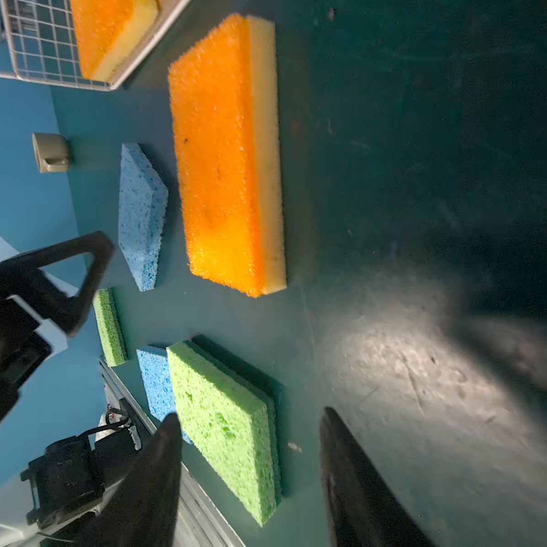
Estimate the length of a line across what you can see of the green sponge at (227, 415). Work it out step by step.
Physical size ≈ 12.1 cm
Endpoints: (171, 346), (279, 480)
Size in pixels = √((279 − 171)² + (480 − 346)²) = 172 px
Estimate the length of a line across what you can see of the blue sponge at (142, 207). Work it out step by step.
Physical size ≈ 12.8 cm
Endpoints: (140, 290), (144, 155)
Size in pixels = √((144 − 140)² + (290 − 155)²) = 135 px
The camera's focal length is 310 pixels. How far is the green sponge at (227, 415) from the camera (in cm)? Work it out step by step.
Depth = focal length × physical size / size in pixels = 310 × 12.1 / 172 = 21.8 cm
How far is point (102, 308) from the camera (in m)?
0.486
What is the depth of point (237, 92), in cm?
13.5
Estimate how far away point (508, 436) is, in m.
0.092
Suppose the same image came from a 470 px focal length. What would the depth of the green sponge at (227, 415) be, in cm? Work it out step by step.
Depth = focal length × physical size / size in pixels = 470 × 12.1 / 172 = 33.1 cm
